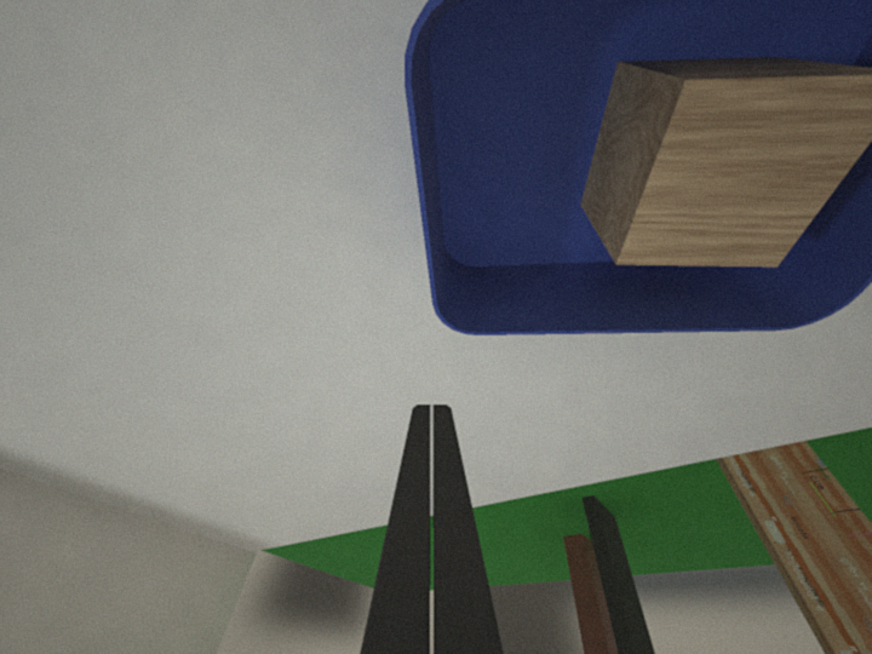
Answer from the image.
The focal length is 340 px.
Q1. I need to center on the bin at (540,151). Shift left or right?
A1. Right

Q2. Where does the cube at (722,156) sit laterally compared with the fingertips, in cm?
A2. Right 9 cm

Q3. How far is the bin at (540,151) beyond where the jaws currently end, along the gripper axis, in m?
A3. About 0.11 m

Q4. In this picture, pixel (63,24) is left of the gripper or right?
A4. Left

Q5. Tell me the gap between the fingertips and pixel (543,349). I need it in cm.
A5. About 17 cm

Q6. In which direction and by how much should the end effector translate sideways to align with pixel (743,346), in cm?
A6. Right 22 cm

